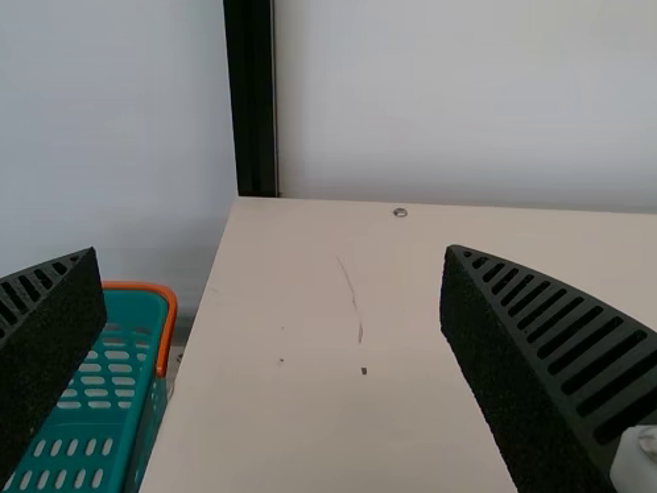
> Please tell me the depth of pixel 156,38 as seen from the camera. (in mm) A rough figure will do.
480
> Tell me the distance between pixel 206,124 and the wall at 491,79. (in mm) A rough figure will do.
287
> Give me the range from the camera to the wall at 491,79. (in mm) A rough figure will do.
510
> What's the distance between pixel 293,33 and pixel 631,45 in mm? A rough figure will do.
317
